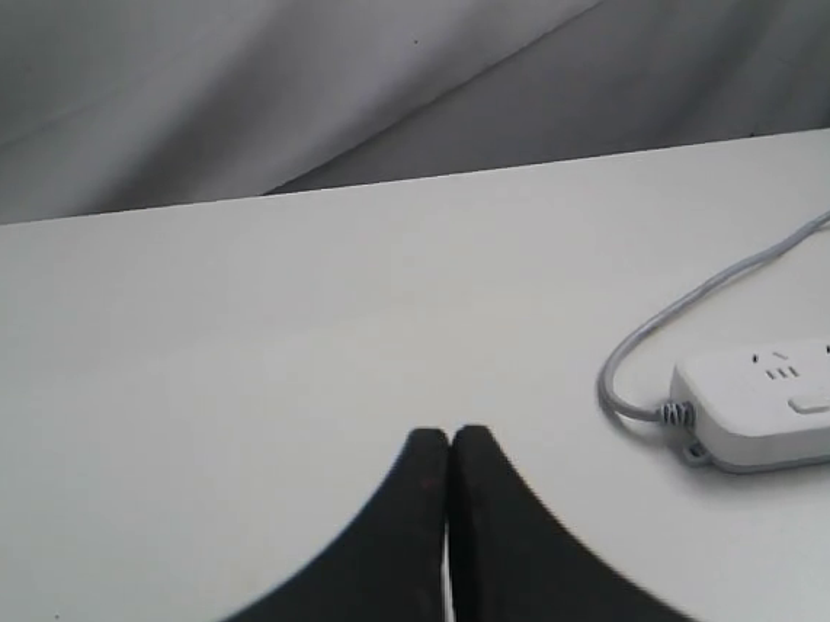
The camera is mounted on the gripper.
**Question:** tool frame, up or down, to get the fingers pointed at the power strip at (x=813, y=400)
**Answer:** Down

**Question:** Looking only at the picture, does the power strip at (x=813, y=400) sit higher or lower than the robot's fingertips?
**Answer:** Higher

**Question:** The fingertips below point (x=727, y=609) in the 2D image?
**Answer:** No

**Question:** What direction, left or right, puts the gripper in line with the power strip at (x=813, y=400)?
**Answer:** Right

